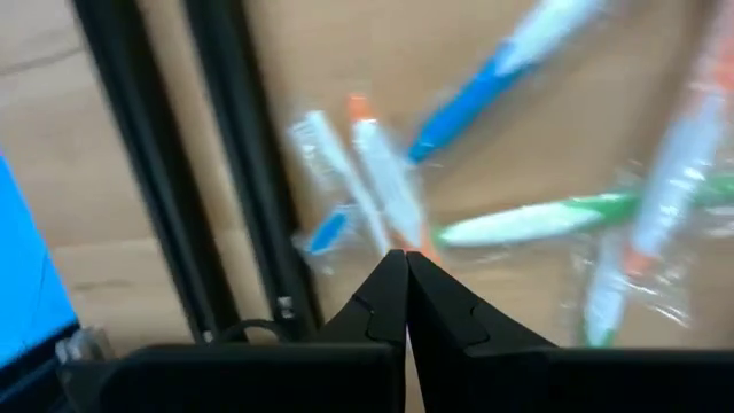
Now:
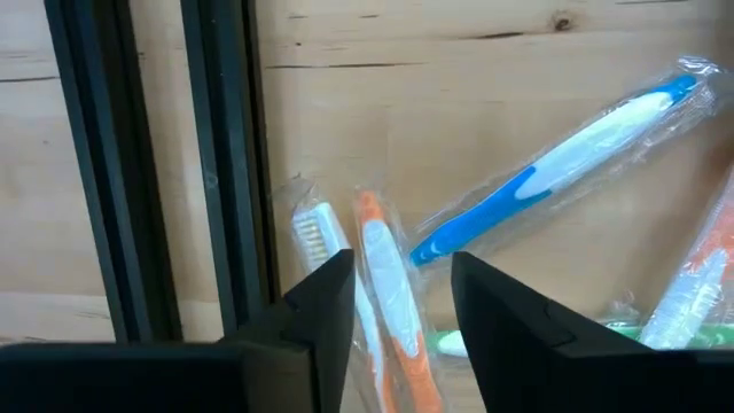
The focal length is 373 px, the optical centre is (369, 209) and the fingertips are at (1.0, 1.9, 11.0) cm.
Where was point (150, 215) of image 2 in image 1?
[177, 157]
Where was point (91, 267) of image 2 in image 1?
[136, 212]
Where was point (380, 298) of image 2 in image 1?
[381, 197]
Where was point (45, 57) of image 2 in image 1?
[65, 37]
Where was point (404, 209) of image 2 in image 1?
[393, 108]
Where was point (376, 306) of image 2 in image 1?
[378, 204]
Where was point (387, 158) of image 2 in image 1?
[369, 61]
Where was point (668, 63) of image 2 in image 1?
out of view
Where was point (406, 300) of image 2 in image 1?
[405, 196]
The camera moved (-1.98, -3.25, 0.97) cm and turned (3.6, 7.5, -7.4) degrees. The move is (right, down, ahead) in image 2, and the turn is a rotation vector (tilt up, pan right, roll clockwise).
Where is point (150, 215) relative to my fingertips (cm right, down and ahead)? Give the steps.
In image 1: (177, 157)
Lens distortion: small
With the camera's turn undone = (177, 157) rotated by (-3.6, -7.5, 7.4) degrees = (120, 148)
Shift in y = 148 - 215 = -67 px
Pixels from centre = 148 - 209 = -61 px
Depth = (focal length · move down - pixels from centre · move ahead) / shift = (373 · (-3.25) - (-61) · 0.97) / (-67) = (-1212.25 - (-59.17)) / (-67) = -1153.08 / (-67) = 17.2 cm
Right of the camera = (x - centre x) · depth / focal length = (150 - 369) · 17.2 / 373 = -10.1 cm
Down from the camera = (y - centre y) · depth / focal length = (215 - 209) · 17.2 / 373 = 0.3 cm
Offset = (right, down, depth) - fingertips = (-10.1, 0.3, 17.2) - (1.0, 1.9, 11.0) = (-11.1, -1.6, 6.2) cm
Between the fingers? no
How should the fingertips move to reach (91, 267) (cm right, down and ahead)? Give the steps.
In image 1: (136, 212)
Lens distortion: small
With the camera's turn undone = (136, 212) rotated by (-3.6, -7.5, 7.4) degrees = (62, 200)
Shift in y = 200 - 267 = -67 px
Pixels from centre = 200 - 209 = -9 px
Depth = (focal length · move down - pixels from centre · move ahead) / shift = (373 · (-3.25) - (-9) · 0.97) / (-67) = (-1212.25 - (-8.73)) / (-67) = -1203.52 / (-67) = 18.0 cm
Right of the camera ≈ -13.7 cm
Down from the camera ≈ 2.8 cm
Offset = (right, down, depth) - fingertips = (-13.7, 2.8, 18.0) - (1.0, 1.9, 11.0) = (-14.7, 0.9, 7.0) cm
Between the fingers? no
